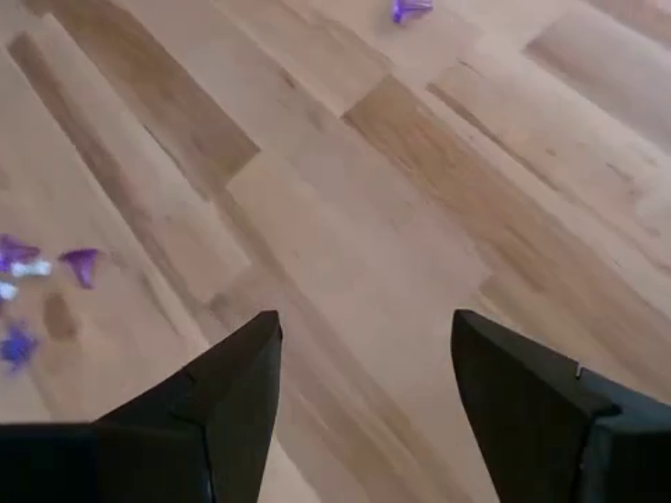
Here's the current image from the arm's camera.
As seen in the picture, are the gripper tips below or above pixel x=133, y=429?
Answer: In the picture, the gripper tips are above pixel x=133, y=429.
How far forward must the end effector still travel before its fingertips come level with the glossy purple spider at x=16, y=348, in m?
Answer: The axial distance from the jaws to the glossy purple spider at x=16, y=348 is 0.126 meters.
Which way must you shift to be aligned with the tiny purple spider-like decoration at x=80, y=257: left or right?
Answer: Relative to the end effector, the tiny purple spider-like decoration at x=80, y=257 falls on the left.
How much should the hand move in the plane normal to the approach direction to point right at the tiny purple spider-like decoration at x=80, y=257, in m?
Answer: Aligning the claw with the tiny purple spider-like decoration at x=80, y=257 in the gripper frame takes 0.159 meters to the left and 0.042 meters down.
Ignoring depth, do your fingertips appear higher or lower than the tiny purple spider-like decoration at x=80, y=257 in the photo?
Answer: The fingertips are lower in the photo.
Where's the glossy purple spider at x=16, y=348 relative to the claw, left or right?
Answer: In the photo, the glossy purple spider at x=16, y=348 is found to the left of the gripper.
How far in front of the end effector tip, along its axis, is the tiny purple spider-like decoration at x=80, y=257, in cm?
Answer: Moving straight along its axis, the tool tip reaches the level of the tiny purple spider-like decoration at x=80, y=257 after 15.2 centimeters.
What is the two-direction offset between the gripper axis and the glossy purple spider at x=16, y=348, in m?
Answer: To line the gripper up with the glossy purple spider at x=16, y=348 in its own frame, it should move 0.193 meters to the left and 0.088 meters down.
